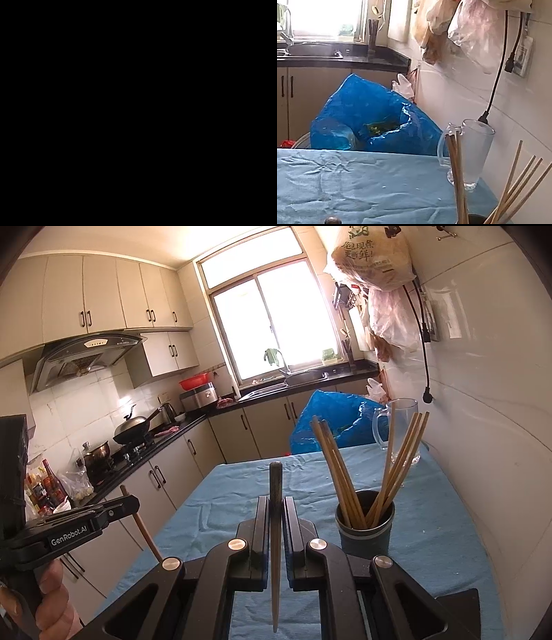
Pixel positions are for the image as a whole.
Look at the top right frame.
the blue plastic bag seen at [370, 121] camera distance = 93.1 cm
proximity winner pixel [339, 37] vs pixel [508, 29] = pixel [508, 29]
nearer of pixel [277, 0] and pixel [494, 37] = pixel [494, 37]
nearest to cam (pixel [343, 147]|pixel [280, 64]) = pixel [343, 147]
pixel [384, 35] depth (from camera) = 196.5 cm
